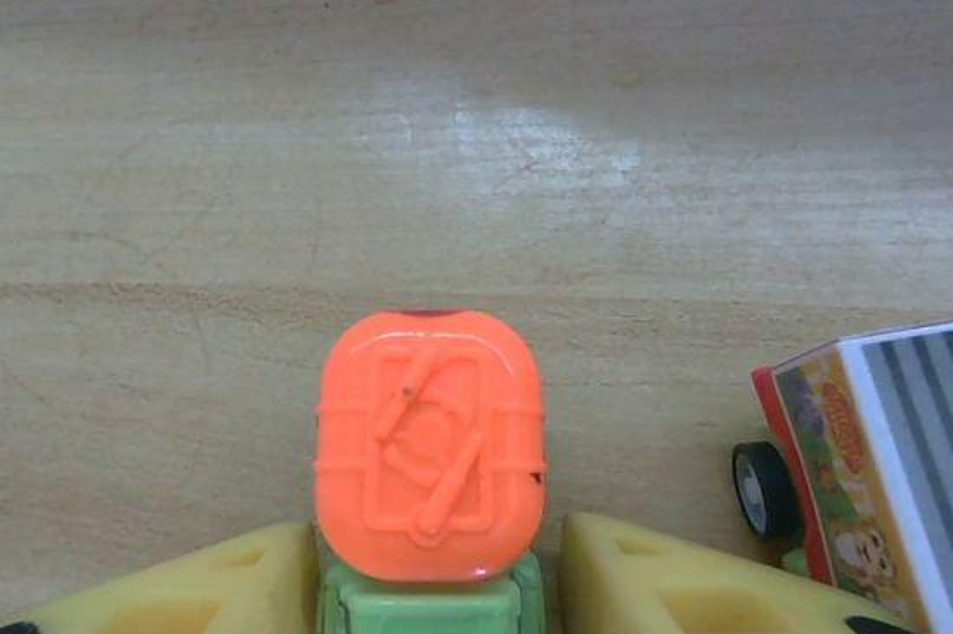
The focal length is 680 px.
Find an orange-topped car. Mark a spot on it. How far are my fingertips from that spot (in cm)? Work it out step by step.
Where the fingertips would meet: at (439, 549), depth ≈ 9.3 cm
Orange-topped car: at (432, 461), depth ≈ 7.0 cm
Ahead = object depth - fingertip depth = 7.0 - 9.3 = -2.3 cm
Right of the fingertips ≈ -0.1 cm
Down from the fingertips ≈ -1.8 cm
Distance = √(ahead² + right² + down²) = √((-2.3)² + (-0.1)² + (-1.8)²) = 2.9 cm
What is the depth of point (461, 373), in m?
0.072
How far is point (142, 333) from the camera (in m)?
0.117
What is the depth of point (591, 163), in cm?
11.5
